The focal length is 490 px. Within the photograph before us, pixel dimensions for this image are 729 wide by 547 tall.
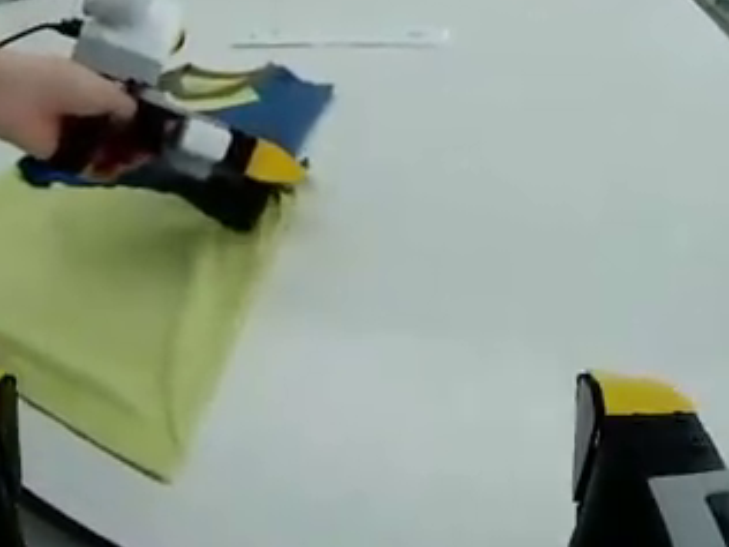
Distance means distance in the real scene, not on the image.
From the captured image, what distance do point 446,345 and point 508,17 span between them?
0.512m

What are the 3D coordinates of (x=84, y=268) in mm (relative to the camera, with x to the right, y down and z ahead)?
(-216, 5, 338)

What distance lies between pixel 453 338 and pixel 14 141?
0.958ft

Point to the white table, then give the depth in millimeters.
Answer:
(559, 213), 341 millimeters

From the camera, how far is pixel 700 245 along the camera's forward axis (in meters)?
0.299

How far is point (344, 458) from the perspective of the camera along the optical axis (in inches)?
9.57

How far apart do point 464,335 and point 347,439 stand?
0.091 metres

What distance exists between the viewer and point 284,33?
0.608 meters

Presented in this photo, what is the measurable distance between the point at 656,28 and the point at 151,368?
28.07 inches

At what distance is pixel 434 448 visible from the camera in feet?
0.795

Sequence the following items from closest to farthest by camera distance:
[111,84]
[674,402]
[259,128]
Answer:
[674,402] → [111,84] → [259,128]

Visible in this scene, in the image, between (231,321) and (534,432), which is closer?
(534,432)

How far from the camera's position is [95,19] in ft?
0.808

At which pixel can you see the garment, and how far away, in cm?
(109, 305), 31.3 cm

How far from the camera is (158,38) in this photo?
266 mm

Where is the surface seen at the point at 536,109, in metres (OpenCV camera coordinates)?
(0.169, -0.148, 0.430)

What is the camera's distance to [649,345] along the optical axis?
26.1 centimetres

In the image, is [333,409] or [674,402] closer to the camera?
[674,402]

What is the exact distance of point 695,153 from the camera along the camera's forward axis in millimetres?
362
